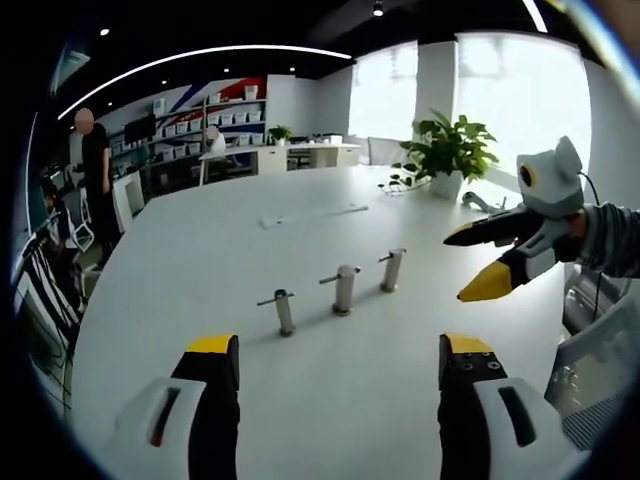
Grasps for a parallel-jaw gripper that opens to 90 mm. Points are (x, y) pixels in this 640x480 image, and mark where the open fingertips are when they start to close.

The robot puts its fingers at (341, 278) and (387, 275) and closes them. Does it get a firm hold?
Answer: No

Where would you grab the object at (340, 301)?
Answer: [[326, 285], [364, 294]]

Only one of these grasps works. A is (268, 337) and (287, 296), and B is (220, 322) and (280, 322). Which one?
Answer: A

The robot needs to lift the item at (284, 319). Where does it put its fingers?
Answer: [[266, 337], [298, 297]]

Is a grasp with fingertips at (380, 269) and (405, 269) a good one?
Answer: Yes

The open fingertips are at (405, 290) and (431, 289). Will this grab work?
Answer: No

